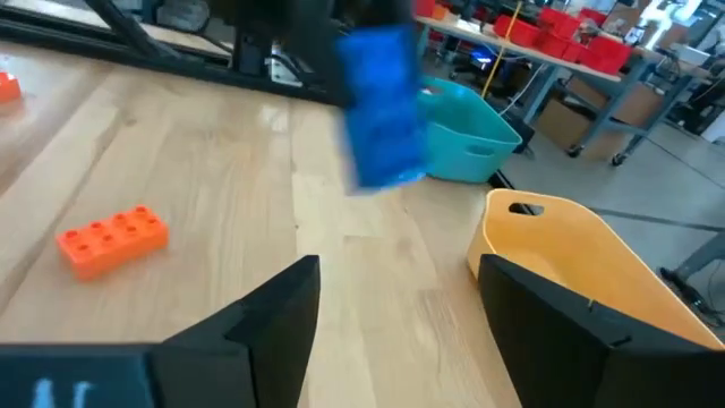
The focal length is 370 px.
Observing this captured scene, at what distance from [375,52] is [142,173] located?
297 millimetres

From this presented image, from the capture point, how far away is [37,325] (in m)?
0.222

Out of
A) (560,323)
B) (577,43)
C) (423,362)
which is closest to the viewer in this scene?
(560,323)

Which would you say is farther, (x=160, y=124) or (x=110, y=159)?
(x=160, y=124)

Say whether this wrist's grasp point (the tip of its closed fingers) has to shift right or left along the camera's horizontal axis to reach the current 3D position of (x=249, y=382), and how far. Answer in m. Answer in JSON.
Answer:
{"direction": "left", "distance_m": 0.029}

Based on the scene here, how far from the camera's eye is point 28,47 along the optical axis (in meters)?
0.462

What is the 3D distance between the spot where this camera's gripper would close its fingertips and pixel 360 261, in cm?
24.0

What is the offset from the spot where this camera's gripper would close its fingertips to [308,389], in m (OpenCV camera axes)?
(-0.048, 0.104, 0.132)

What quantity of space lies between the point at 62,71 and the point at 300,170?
31.7 cm

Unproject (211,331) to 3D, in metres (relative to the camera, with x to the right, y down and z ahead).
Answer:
(-0.026, 0.021, 0.061)

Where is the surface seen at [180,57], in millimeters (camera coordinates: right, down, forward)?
(-261, -210, 516)

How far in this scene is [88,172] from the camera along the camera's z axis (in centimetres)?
33.0

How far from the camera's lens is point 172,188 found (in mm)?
345

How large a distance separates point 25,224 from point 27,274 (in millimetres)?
50

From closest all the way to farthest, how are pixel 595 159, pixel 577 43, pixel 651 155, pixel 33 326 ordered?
pixel 33 326 → pixel 577 43 → pixel 595 159 → pixel 651 155

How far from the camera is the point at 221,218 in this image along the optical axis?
334 millimetres

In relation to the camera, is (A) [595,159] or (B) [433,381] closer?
(B) [433,381]

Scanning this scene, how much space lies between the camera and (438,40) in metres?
3.725

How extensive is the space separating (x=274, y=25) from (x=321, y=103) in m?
0.434

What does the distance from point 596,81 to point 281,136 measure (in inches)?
130.97

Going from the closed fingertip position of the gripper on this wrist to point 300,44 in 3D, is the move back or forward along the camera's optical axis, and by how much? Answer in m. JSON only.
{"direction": "forward", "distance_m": 0.039}

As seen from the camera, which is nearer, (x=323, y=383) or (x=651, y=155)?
(x=323, y=383)

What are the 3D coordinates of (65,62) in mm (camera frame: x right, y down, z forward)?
(-379, -180, 458)

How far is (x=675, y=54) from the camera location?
2811 millimetres

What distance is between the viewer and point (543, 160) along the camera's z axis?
2877 mm

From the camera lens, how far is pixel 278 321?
0.069 meters

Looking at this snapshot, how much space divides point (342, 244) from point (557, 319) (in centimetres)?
29.4
